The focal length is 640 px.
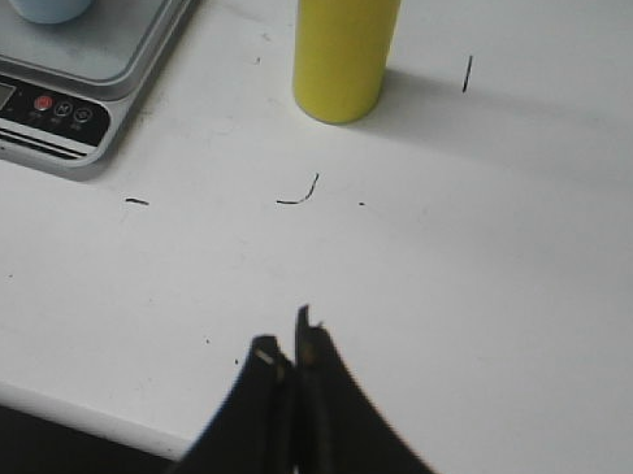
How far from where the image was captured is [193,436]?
34.9 cm

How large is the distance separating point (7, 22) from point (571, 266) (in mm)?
410

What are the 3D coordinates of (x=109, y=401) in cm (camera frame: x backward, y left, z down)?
(-35.4, 11.4, 9.1)

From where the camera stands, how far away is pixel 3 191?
410mm

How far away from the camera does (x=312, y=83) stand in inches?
16.92

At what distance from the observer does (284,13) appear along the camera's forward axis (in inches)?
19.91

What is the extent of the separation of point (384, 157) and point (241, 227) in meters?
0.11

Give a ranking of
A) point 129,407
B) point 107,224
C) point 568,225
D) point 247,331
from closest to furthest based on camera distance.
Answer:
point 129,407 < point 247,331 < point 107,224 < point 568,225

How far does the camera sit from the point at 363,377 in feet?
1.23

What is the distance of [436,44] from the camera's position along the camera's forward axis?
50.3cm

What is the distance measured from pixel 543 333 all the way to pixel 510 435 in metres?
0.07

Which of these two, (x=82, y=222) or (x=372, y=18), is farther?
(x=82, y=222)

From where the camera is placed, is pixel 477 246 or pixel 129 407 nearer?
pixel 129 407

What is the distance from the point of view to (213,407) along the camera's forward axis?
1.176ft

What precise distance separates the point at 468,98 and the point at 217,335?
0.26 metres

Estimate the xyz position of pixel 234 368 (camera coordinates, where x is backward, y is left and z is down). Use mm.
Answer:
(-370, 47, 75)

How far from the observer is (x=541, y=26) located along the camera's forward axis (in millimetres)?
521

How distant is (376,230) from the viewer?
16.58 inches

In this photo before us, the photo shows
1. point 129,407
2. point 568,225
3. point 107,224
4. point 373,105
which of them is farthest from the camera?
point 373,105

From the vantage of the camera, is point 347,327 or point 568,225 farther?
point 568,225

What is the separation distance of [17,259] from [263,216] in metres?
0.15

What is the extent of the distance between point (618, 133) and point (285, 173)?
0.799 ft

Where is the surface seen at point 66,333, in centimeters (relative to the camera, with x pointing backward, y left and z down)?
(-37.0, 14.5, 5.6)
